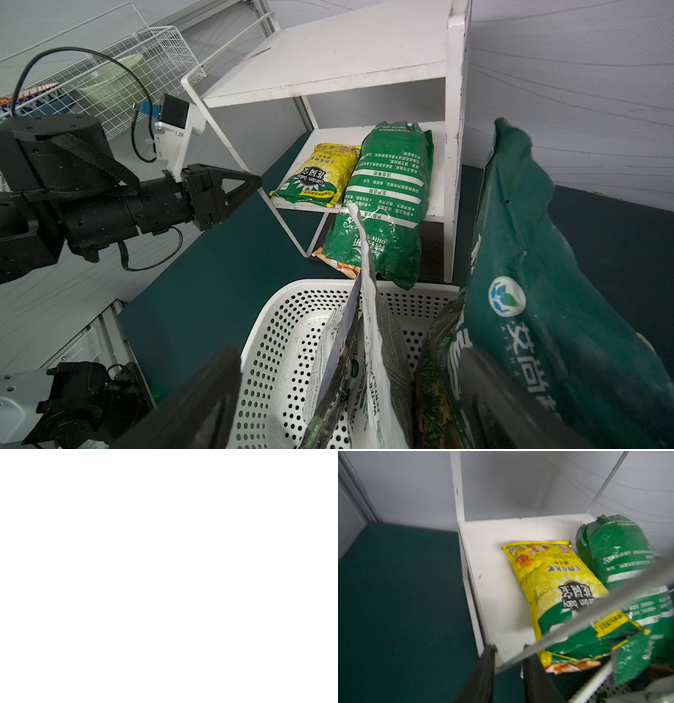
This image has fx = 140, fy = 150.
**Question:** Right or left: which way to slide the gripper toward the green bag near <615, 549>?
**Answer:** Right.

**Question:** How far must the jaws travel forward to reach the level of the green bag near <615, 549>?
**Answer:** 8.9 centimetres.

